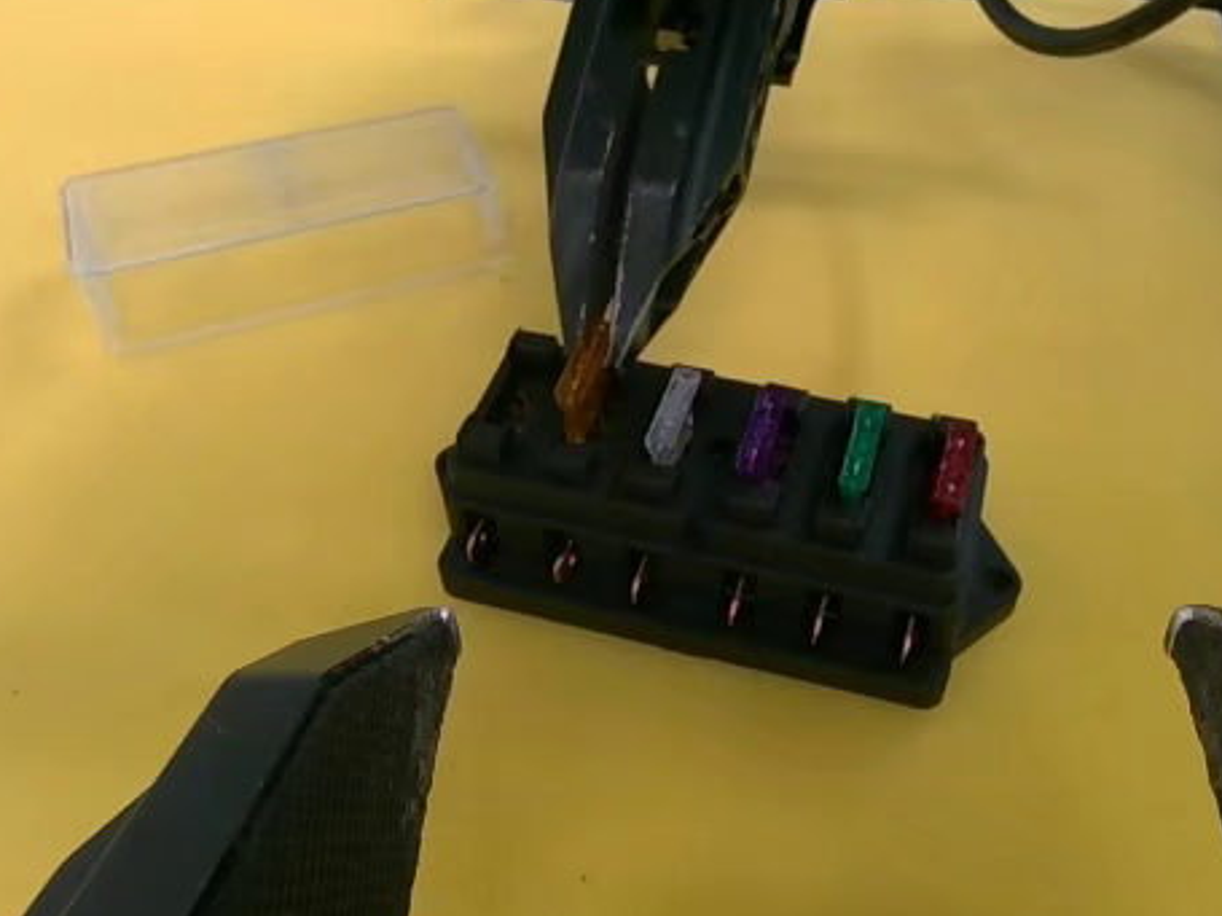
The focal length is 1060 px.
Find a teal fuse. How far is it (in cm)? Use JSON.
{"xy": [866, 412], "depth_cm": 17.3}
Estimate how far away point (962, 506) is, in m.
0.166
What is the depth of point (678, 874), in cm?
16.2
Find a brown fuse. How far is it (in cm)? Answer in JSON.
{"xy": [581, 388], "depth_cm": 16.7}
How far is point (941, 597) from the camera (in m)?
0.163
